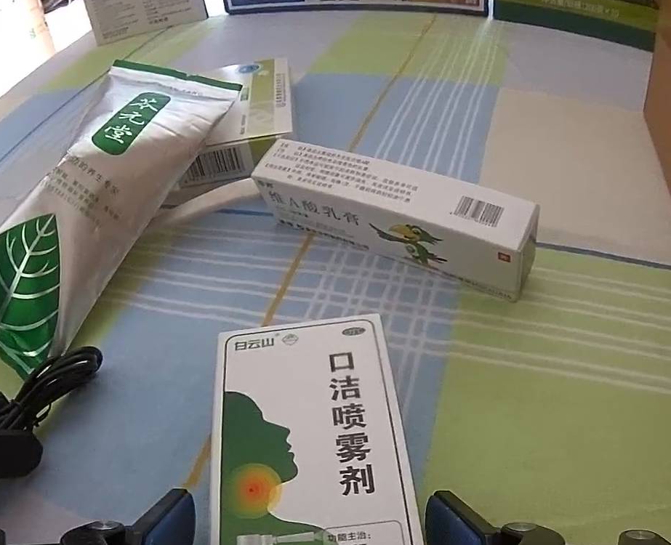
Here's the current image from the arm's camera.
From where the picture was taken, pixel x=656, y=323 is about 205 mm away.
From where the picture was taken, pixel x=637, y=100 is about 354 mm away.
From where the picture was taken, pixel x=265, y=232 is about 268 mm away.
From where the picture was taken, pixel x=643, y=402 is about 179 mm away.
